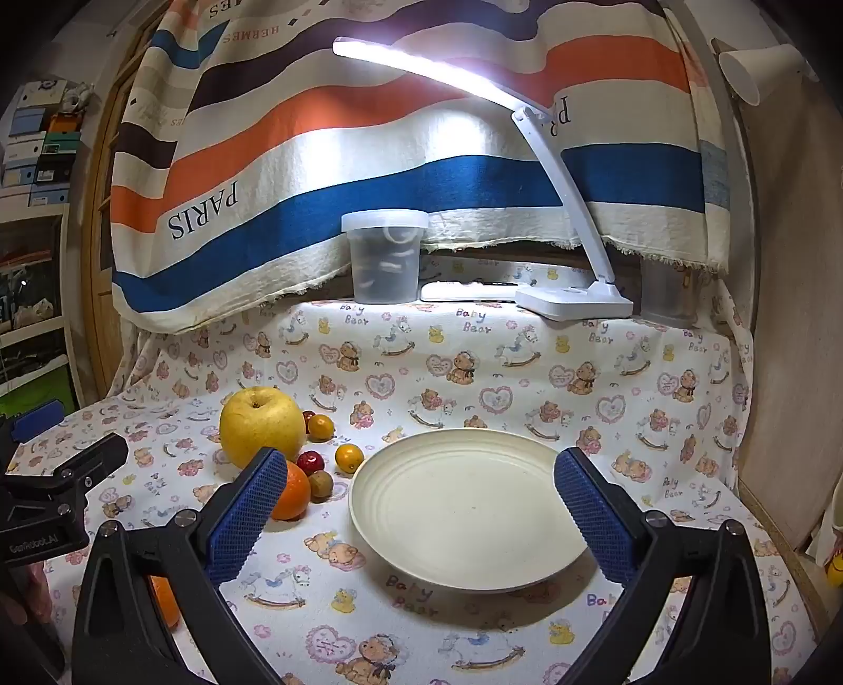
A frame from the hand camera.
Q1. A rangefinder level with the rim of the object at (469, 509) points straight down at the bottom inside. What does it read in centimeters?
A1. 1.9

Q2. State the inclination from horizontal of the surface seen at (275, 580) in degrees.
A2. 0

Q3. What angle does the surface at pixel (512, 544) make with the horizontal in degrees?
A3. 2

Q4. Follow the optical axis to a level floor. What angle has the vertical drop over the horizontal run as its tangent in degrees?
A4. 14

